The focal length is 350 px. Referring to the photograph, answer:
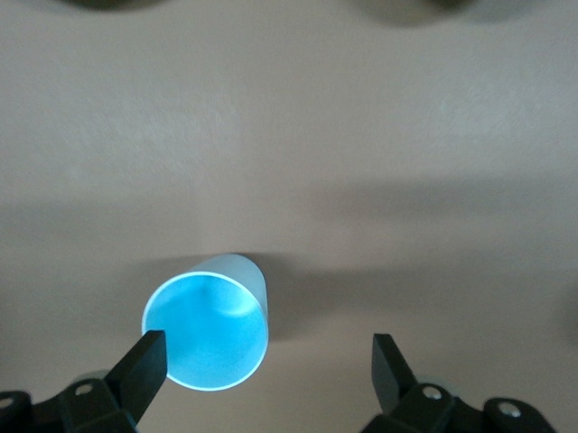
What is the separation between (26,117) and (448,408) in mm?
333

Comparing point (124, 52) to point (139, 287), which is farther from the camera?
point (139, 287)

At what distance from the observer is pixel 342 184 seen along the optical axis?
280 millimetres

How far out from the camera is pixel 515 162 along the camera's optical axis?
27.7cm

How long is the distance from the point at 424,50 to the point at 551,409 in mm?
330

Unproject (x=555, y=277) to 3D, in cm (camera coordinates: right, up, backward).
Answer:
(22.3, -4.8, -29.2)

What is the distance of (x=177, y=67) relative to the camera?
0.870ft

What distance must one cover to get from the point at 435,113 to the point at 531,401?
0.884ft

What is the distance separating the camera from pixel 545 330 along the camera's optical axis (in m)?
0.300

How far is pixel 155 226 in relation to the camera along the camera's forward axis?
0.285 meters

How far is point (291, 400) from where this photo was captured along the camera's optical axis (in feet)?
1.016

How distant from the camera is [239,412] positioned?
1.022 feet

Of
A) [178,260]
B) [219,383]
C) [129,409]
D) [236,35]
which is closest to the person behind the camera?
[129,409]

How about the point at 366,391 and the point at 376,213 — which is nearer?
the point at 376,213

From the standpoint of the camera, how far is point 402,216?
0.931 feet

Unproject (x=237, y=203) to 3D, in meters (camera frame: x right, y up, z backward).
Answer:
(-0.043, 0.014, -0.282)

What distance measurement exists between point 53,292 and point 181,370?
5.99 inches

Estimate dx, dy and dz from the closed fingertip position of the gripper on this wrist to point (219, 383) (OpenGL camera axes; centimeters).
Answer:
(-3.6, -4.1, -5.6)

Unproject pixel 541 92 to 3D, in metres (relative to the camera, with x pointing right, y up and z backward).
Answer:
(0.193, 0.099, -0.269)

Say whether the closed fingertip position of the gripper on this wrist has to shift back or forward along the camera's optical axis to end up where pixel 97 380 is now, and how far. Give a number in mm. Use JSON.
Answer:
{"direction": "back", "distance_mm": 51}

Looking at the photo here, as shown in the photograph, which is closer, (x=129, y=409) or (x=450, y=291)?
(x=129, y=409)

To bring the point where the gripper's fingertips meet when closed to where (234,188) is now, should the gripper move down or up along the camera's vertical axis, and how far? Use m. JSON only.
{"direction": "up", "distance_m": 0.088}

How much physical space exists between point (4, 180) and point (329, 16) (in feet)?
0.937

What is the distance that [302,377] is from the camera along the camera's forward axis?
306 mm

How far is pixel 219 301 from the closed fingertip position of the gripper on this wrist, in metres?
0.132

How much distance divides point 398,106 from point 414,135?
2.5 cm

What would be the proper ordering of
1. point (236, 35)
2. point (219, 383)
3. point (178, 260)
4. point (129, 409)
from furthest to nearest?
1. point (178, 260)
2. point (236, 35)
3. point (219, 383)
4. point (129, 409)
